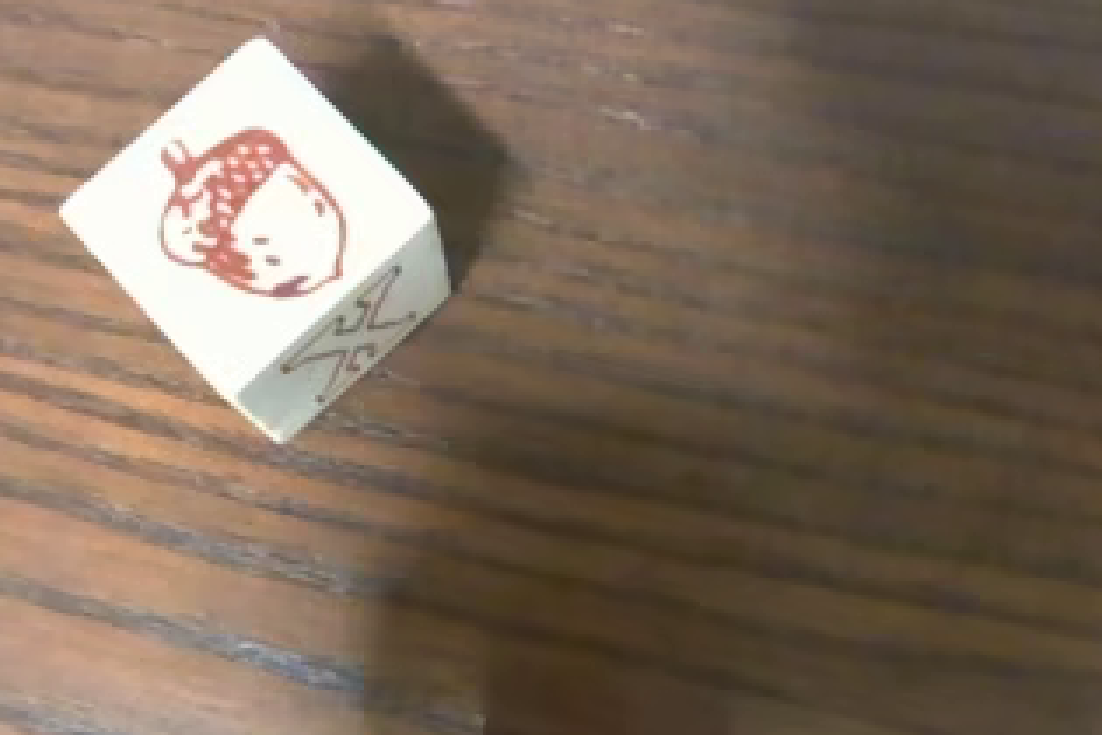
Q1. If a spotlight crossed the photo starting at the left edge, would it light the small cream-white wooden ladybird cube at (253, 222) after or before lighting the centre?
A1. Before

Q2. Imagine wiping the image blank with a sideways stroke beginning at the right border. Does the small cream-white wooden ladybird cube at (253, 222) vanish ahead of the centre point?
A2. No

